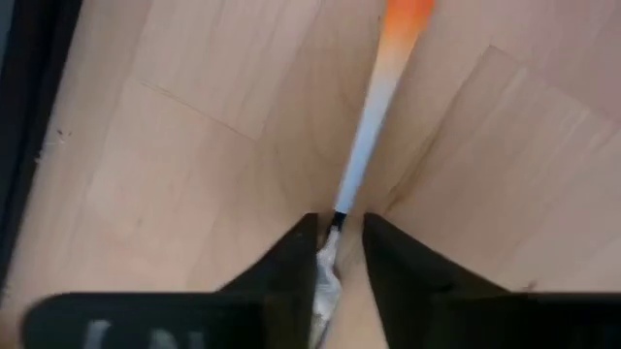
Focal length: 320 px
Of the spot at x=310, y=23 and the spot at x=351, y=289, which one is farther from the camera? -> spot at x=351, y=289
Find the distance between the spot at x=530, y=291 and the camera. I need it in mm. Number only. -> 106
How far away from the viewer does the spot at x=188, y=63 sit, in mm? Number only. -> 96
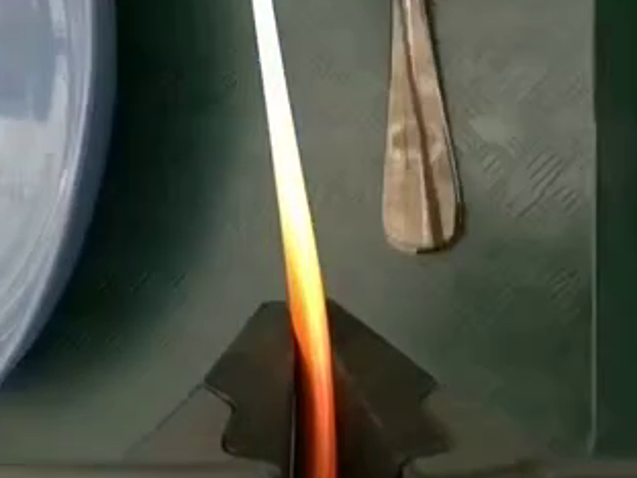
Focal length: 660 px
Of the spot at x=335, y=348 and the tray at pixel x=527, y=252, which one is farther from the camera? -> tray at pixel x=527, y=252
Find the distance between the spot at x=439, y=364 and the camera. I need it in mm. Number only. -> 154
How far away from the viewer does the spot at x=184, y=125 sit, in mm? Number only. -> 176
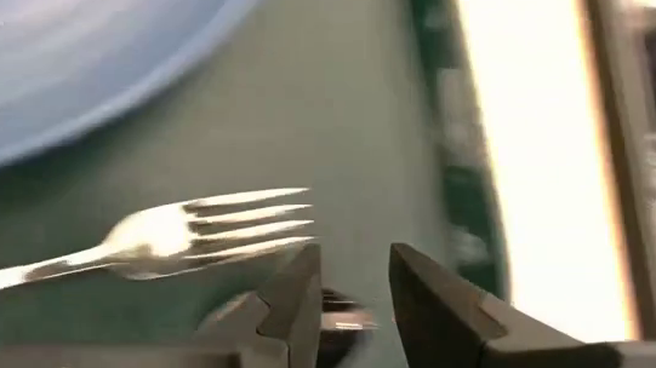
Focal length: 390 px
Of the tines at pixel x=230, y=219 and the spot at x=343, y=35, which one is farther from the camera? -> spot at x=343, y=35
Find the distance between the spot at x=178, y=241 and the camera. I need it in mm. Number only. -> 120
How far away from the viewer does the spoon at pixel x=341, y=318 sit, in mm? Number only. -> 125
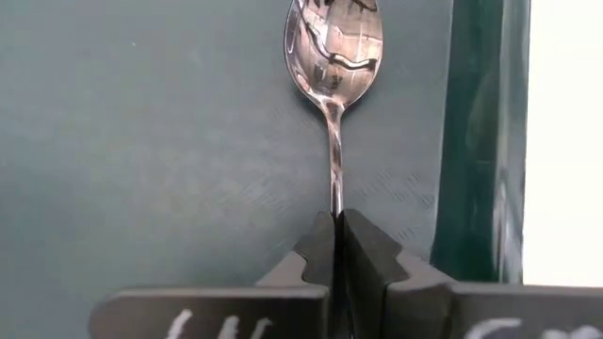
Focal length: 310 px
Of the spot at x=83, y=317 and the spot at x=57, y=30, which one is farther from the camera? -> spot at x=57, y=30
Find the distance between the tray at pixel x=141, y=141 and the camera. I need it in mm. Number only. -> 133
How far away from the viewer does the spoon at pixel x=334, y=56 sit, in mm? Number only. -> 115
